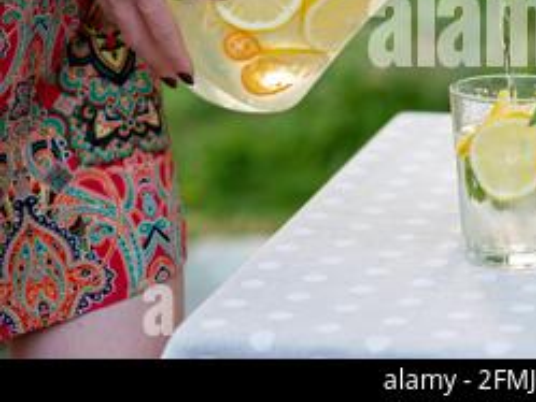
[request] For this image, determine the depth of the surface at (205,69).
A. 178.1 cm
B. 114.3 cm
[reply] A
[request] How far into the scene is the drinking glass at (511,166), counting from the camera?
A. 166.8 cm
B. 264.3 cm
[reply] A
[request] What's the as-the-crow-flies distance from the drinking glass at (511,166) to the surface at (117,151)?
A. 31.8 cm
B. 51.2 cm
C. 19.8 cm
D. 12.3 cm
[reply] A
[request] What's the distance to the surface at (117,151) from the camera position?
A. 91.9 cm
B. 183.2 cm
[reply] B
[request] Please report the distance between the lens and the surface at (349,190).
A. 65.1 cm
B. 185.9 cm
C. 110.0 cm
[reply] B
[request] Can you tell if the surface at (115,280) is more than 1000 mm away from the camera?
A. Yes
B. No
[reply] A
